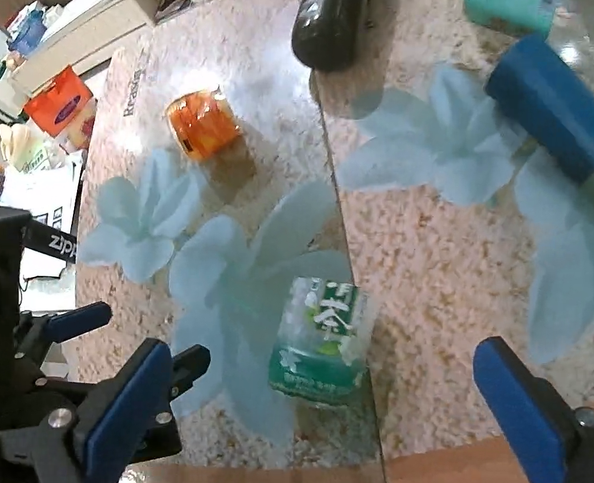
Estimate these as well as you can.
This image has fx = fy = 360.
How far apart, point to point, are the point at (480, 418) and the flower-patterned bench @ (439, 260)? Measure in metres. Return JSON. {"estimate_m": 0.126}
Looking at this photo, what's the depth of the flower-patterned bench @ (439, 260)? Measure in metres. Return JSON. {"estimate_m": 0.259}
How long would a straight line from the point at (269, 283) to the point at (549, 338) be? Measure in metres. Return JSON. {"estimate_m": 0.229}
Give the depth of the point at (480, 418) relative to the camera. Measure in metres. Return JSON. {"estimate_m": 0.216}
